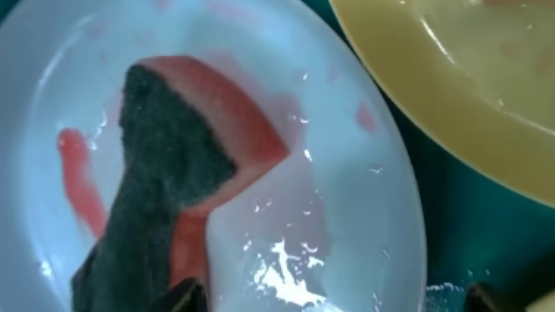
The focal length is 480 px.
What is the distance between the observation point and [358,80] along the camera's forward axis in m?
0.14

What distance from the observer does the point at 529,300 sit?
141 millimetres

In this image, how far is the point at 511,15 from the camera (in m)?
0.12

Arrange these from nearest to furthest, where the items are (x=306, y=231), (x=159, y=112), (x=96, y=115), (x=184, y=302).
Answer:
1. (x=184, y=302)
2. (x=159, y=112)
3. (x=306, y=231)
4. (x=96, y=115)

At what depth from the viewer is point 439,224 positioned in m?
0.15

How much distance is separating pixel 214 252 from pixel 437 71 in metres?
0.11

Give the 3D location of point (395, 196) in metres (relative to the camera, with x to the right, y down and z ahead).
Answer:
(0.036, 0.012, 0.144)

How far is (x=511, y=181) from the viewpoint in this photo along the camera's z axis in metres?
0.11

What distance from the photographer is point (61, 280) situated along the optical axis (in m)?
0.22

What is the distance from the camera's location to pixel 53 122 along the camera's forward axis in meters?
0.20

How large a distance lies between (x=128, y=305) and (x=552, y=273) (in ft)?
0.44

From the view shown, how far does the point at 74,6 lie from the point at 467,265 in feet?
0.53

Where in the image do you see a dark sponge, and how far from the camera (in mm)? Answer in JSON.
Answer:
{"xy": [153, 186], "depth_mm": 154}

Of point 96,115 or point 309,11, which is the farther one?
point 96,115

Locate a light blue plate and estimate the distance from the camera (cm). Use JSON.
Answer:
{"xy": [337, 234], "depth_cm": 16.1}

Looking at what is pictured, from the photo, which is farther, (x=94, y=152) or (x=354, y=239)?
(x=94, y=152)

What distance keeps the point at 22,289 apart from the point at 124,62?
10.9cm

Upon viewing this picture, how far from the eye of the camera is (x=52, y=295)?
22.0 centimetres

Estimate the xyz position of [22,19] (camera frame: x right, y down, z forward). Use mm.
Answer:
(-91, -49, 180)
